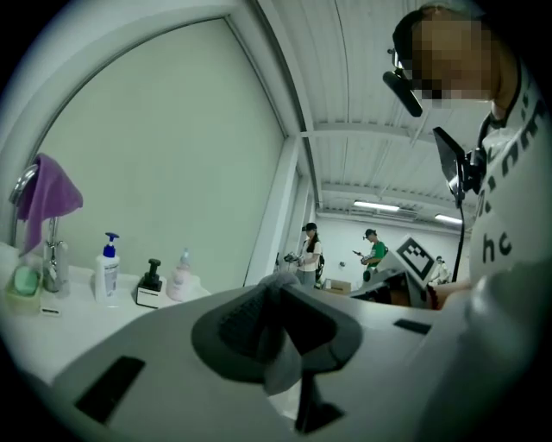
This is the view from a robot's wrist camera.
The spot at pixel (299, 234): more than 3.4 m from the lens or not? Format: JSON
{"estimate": false}
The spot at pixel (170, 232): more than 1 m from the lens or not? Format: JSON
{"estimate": false}
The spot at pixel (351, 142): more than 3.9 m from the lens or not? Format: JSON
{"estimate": false}
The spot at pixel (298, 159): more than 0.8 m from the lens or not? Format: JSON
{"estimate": true}
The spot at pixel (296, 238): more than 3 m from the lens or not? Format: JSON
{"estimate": false}
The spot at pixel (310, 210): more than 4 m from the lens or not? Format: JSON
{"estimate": false}
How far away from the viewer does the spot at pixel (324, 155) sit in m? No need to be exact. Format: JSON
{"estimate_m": 2.1}
